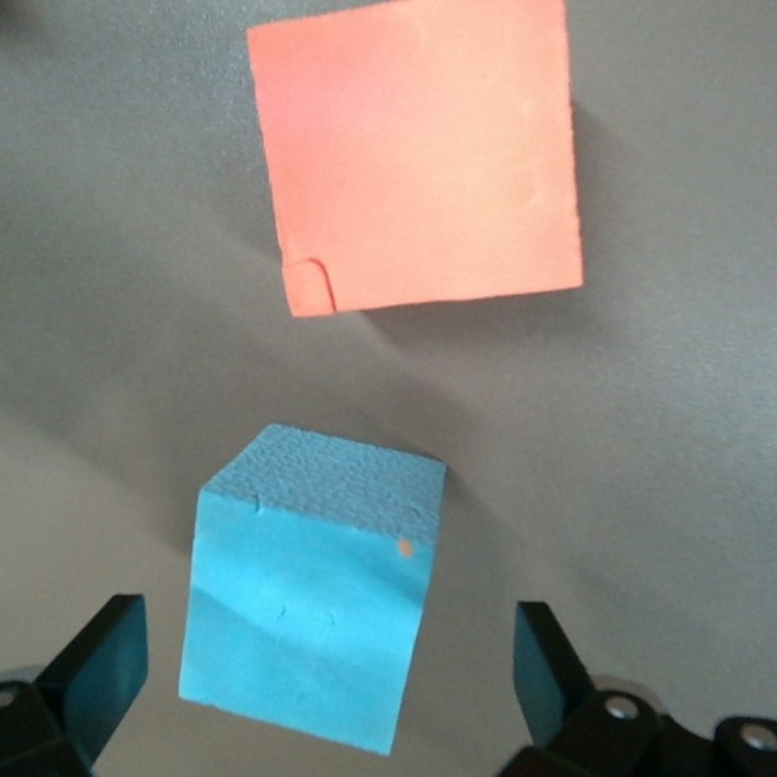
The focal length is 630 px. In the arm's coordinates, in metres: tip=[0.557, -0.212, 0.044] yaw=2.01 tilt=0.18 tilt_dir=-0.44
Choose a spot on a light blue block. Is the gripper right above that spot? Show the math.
Light blue block: at (308, 609)
Spot straight below the gripper: (331, 632)
Offset right in the image ≈ -0.003 m
Offset up in the image ≈ 0.014 m
Image right, in the arm's axes = (cos(yaw), sin(yaw)) = (cos(2.01), sin(2.01)) = (-0.425, 0.905)
Image up, in the arm's axes = (-sin(yaw), cos(yaw)) = (-0.905, -0.425)
Move = offset right × image right + offset up × image up = -0.003 × (-0.425, 0.905) + 0.014 × (-0.905, -0.425) = (-0.011, -0.009) m
Goal = tip + move = (0.557, -0.212) + (-0.011, -0.009) = (0.546, -0.221) m
Length of the move = √((-0.011)² + (-0.009)²) = 0.014 m
Lined up (within 0.02 m)? 0.014 < 0.02, so yes
